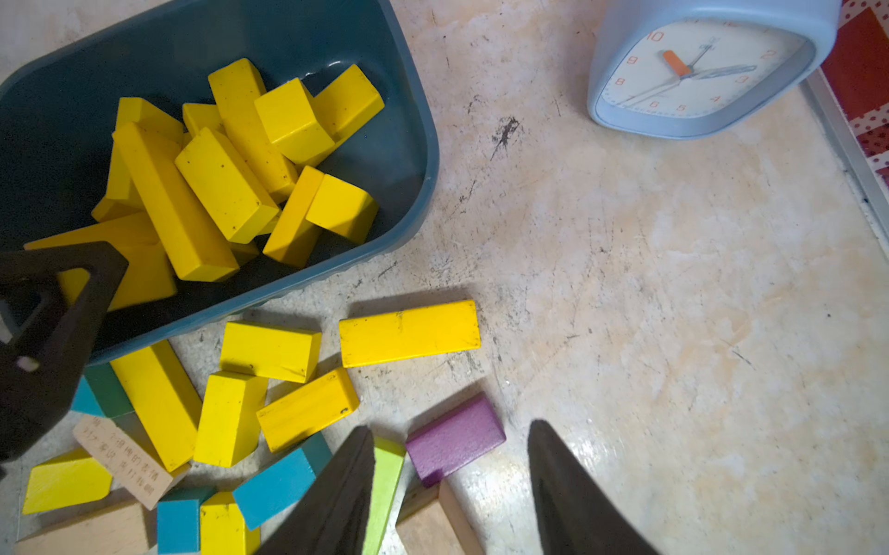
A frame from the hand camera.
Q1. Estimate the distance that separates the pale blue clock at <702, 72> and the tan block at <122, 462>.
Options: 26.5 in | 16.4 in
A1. 16.4 in

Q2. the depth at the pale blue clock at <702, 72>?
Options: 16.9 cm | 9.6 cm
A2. 16.9 cm

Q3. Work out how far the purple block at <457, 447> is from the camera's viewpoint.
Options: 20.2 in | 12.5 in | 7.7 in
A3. 7.7 in

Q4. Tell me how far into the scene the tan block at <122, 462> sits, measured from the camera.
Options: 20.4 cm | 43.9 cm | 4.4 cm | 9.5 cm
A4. 20.4 cm

